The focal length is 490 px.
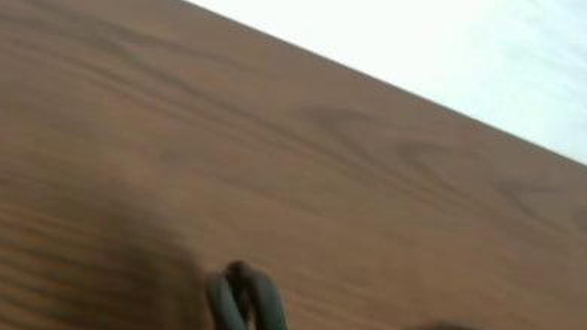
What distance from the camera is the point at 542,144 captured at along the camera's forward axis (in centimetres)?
56.8

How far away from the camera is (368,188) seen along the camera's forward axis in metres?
0.396

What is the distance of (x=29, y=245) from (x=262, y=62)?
0.874 ft

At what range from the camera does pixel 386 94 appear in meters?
0.507

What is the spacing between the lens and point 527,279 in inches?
15.81

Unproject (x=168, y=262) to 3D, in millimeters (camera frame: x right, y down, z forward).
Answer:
(-72, 56, 279)

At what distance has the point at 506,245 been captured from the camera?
42.0 centimetres

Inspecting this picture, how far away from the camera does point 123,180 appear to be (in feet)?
0.999

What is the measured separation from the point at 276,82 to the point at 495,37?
21.6cm

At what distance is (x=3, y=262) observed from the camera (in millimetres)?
241

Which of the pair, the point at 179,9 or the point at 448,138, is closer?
the point at 179,9

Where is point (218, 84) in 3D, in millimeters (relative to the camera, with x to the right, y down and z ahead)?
(-62, -66, 407)

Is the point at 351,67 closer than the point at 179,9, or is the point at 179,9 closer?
the point at 179,9

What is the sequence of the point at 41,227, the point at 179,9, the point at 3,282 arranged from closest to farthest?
1. the point at 3,282
2. the point at 41,227
3. the point at 179,9

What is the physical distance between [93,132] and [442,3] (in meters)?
0.326

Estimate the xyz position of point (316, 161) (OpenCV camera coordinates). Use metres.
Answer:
(0.018, -0.003, 0.393)

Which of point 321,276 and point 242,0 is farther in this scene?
point 242,0

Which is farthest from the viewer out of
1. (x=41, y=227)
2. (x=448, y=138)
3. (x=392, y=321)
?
(x=448, y=138)

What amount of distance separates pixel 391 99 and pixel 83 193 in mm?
321

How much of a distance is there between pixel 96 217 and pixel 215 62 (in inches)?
7.59

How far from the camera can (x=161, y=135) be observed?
0.343m

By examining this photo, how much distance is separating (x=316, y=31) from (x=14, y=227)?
0.328 metres

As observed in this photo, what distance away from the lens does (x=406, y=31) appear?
1.574 ft
